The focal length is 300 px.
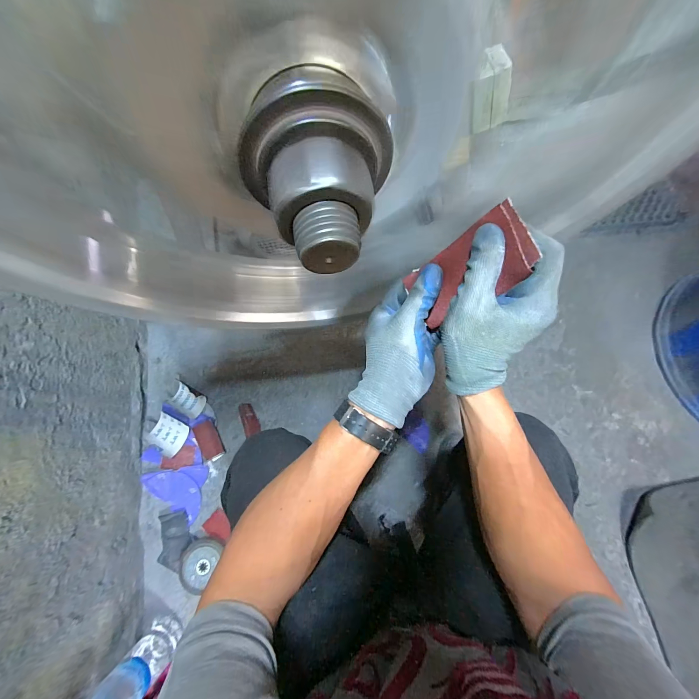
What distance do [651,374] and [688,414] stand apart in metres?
0.127

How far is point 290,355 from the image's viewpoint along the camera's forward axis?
2.796 ft

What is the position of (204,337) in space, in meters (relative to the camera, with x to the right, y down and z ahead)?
(-0.408, -0.034, 0.849)

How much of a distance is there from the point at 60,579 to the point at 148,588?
223mm

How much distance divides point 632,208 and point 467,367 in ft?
3.699

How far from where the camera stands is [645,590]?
69.4 centimetres

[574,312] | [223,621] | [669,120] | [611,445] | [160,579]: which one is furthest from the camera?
[574,312]

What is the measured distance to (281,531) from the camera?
27.8 centimetres

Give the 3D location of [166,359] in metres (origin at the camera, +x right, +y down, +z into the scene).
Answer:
(-0.507, 0.028, 0.831)

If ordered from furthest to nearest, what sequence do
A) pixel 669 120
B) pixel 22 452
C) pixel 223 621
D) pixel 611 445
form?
pixel 611 445
pixel 22 452
pixel 223 621
pixel 669 120

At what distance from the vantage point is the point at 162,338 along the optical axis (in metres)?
0.847

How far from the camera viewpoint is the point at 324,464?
0.949ft

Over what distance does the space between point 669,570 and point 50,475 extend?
4.298 feet

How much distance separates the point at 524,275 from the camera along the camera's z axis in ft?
0.807

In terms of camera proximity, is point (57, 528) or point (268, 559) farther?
point (57, 528)

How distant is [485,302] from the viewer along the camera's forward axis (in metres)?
0.252

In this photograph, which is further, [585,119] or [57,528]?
[57,528]

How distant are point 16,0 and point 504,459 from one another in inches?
41.59

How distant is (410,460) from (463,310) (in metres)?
0.613

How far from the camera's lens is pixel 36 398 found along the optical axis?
51.5 cm

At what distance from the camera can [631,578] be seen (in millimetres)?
702

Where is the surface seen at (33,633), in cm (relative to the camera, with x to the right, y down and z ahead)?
(-47.8, 43.0, 45.5)

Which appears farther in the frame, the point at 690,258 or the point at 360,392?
the point at 690,258
